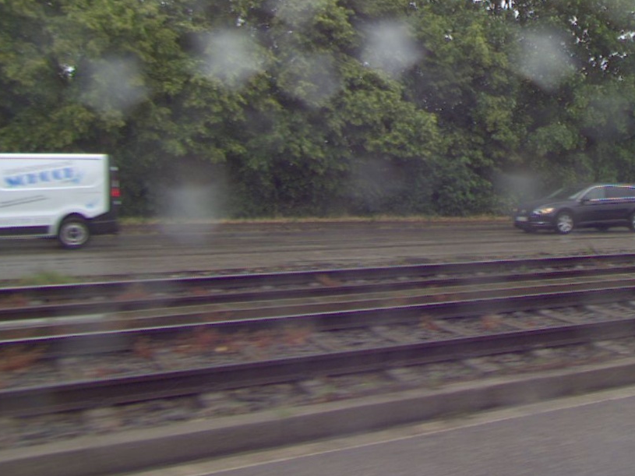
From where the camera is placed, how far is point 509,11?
30.0m

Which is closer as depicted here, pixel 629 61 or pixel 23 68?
pixel 23 68

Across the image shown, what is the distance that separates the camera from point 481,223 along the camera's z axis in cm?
2868

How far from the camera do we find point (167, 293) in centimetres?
811

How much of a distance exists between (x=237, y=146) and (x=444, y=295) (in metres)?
18.0

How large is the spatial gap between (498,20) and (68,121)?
16497 mm

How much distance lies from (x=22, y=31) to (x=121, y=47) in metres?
4.71

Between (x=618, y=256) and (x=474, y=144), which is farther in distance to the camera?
(x=474, y=144)

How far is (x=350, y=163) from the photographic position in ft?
86.8

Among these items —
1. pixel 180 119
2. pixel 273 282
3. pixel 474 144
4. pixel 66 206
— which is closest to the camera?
pixel 273 282

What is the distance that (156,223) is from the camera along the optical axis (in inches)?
819

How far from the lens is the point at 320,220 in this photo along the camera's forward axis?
22.4 metres

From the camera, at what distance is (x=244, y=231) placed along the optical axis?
25815 mm

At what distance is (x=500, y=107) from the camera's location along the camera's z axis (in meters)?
27.7

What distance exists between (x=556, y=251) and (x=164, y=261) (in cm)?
612

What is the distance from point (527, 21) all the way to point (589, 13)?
94.9 inches

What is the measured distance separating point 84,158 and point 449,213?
11.6 metres

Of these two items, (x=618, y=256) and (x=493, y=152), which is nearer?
(x=618, y=256)

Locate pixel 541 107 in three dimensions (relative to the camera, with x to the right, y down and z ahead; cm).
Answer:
(899, -504, 2977)

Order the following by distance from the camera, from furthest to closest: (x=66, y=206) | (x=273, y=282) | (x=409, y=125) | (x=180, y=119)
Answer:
(x=409, y=125) > (x=180, y=119) > (x=66, y=206) > (x=273, y=282)

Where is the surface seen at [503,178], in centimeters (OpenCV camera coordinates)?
(731, -223, 2941)

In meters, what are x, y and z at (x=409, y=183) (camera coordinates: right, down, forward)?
(3.32, -1.87, 27.23)

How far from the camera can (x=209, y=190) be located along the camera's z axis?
25.6 meters
